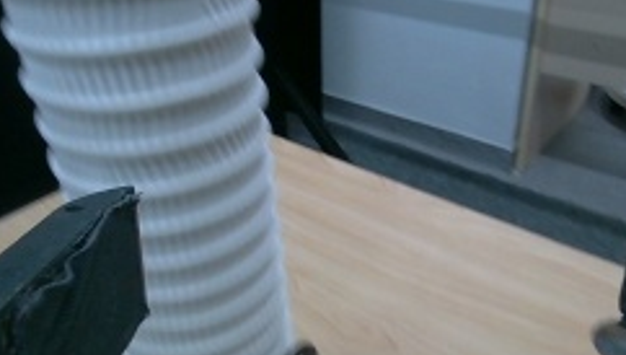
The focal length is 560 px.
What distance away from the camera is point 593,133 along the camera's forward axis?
1.825 meters

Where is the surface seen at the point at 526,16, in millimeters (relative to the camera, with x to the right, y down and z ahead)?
(557, -418, 1440)

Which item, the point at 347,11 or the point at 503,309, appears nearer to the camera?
the point at 503,309

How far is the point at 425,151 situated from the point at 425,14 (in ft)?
1.415

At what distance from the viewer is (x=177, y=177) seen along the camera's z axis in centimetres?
18.1

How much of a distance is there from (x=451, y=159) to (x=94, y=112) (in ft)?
5.439

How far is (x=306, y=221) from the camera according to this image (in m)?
0.549

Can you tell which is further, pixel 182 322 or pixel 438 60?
pixel 438 60

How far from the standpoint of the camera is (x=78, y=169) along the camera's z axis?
0.608 ft

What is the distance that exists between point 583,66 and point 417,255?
1185 millimetres

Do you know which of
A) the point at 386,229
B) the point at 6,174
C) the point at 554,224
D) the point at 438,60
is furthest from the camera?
the point at 438,60

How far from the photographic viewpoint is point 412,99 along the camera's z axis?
1.779 meters

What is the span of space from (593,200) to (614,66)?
36.7 centimetres

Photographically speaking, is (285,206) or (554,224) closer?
(285,206)

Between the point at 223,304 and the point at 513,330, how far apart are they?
28.5 cm

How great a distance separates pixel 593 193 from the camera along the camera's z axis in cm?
154.5

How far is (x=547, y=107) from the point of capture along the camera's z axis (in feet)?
5.510

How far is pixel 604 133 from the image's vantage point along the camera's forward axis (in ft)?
5.972

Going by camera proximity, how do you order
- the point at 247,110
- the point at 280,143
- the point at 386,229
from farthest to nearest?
the point at 280,143 > the point at 386,229 > the point at 247,110

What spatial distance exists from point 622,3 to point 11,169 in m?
1.466

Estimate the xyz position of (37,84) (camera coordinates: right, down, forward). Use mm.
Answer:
(-84, -29, 175)

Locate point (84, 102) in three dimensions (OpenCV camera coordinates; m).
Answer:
(-0.067, -0.022, 0.167)

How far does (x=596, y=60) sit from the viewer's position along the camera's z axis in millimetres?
1417
